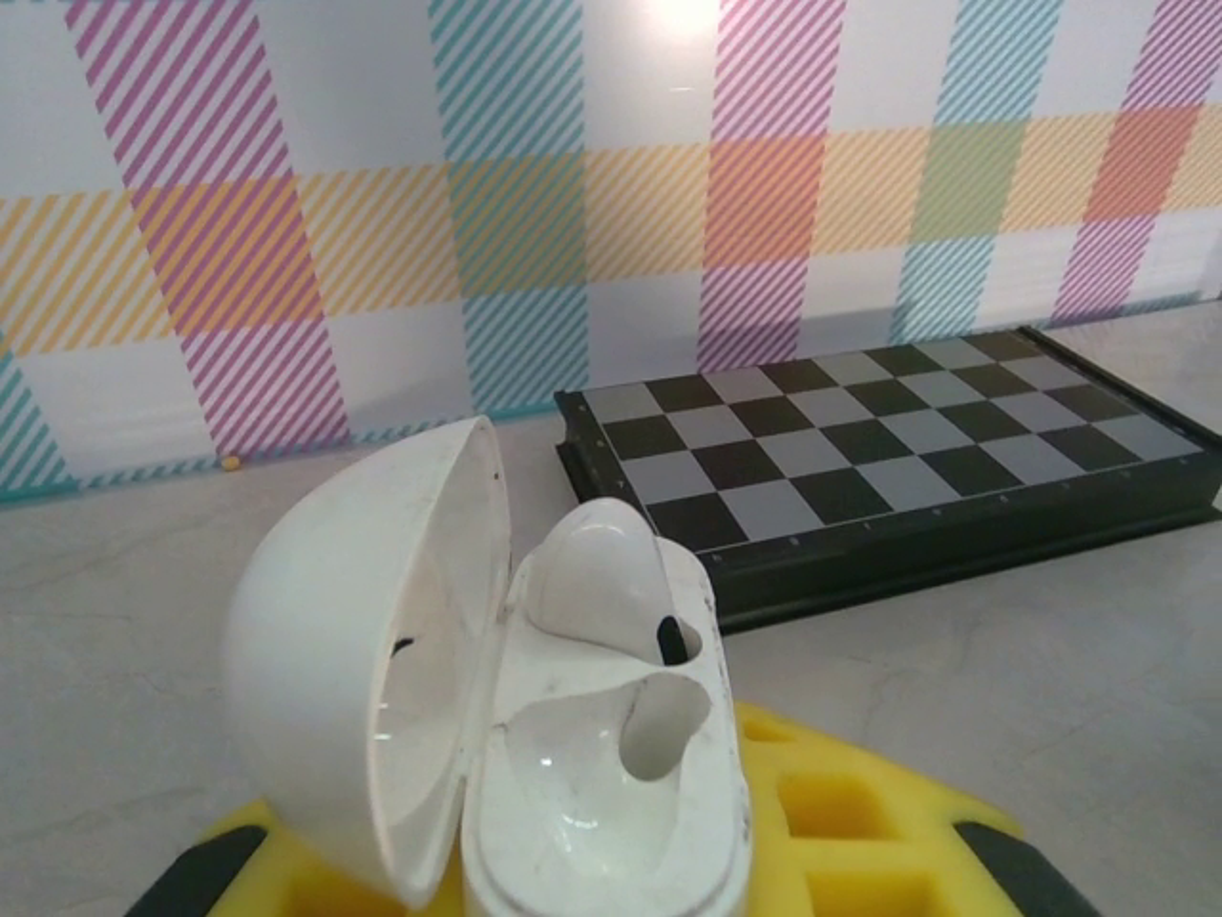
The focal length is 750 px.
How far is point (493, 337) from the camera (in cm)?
52.3
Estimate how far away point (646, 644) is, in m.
0.066
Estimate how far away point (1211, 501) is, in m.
0.427
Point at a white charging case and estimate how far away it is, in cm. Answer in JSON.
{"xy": [571, 803], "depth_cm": 5.6}
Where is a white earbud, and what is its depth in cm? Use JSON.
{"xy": [602, 570], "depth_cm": 6.9}
